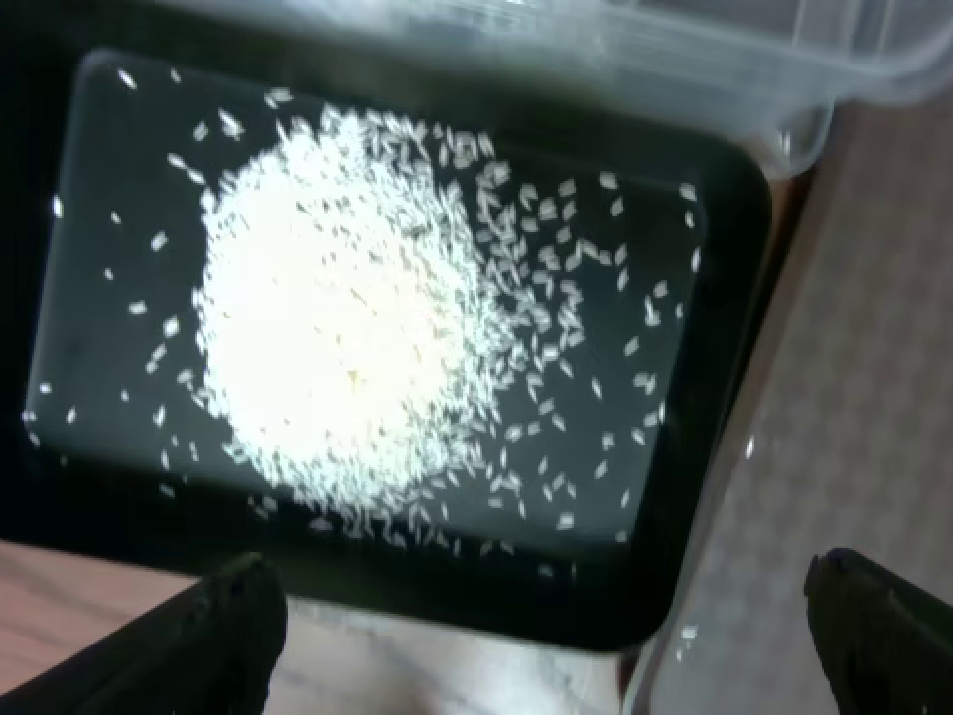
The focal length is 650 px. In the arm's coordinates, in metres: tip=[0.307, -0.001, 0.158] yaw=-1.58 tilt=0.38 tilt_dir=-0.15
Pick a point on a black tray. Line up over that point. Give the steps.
Black tray: pixel (66, 495)
Where the gripper would land: (514, 408)
Gap right in the picture ≈ -0.178 m
Gap up in the picture ≈ -0.035 m
Picture right, in the arm's axes = (cos(yaw), sin(yaw)) = (cos(-1.58), sin(-1.58)) = (-0.009, -1.000)
Picture up, in the arm's axes = (-sin(yaw), cos(yaw)) = (1.000, -0.009)
Move = gap right · picture right + gap up · picture up = -0.178 · (-0.009, -1.000) + (-0.035) · (1.000, -0.009) = (-0.033, 0.178) m
Target = tip + move = (0.307, -0.001) + (-0.033, 0.178) = (0.274, 0.177) m
Length of the move = √((-0.033)² + 0.178²) = 0.181 m
Already lined up (within 0.02 m)? 0.181 ≥ 0.02, so no
